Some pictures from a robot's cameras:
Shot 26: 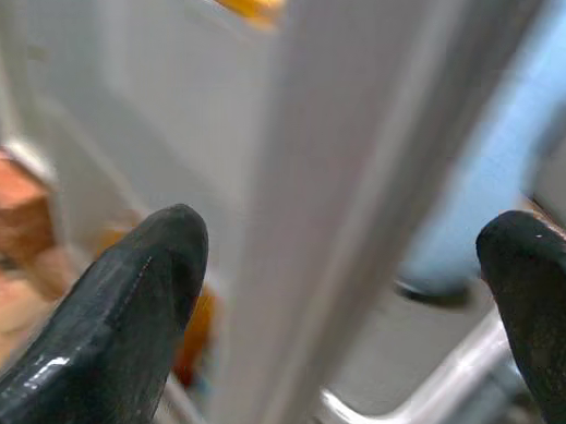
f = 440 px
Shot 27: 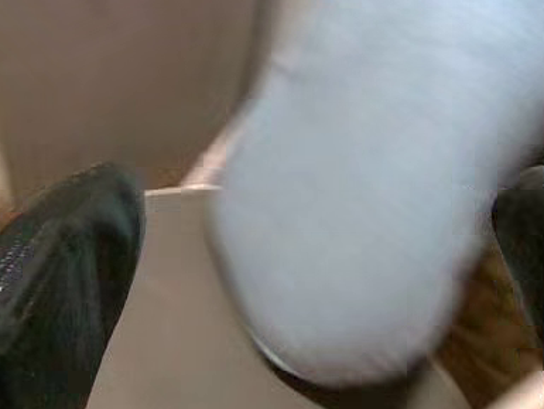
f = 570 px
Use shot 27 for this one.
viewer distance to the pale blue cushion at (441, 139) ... 41 cm
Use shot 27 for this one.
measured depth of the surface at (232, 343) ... 54 cm
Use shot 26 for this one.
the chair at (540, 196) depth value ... 59 cm
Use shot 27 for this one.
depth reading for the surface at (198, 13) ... 76 cm
